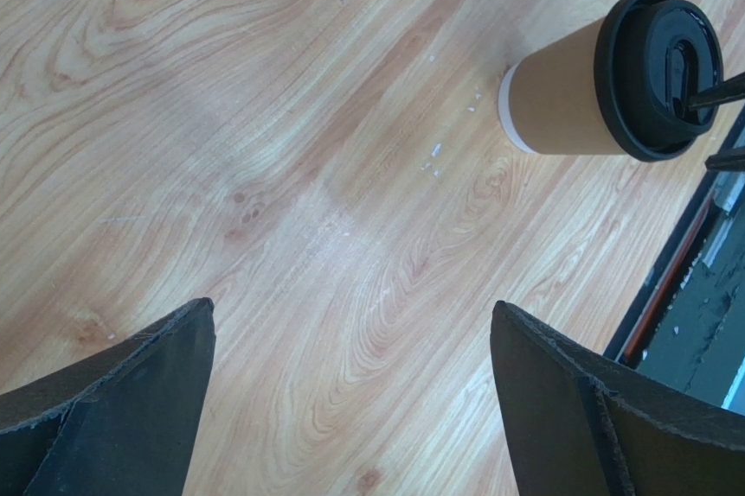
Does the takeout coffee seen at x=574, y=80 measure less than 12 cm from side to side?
yes
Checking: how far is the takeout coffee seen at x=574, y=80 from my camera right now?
297 mm
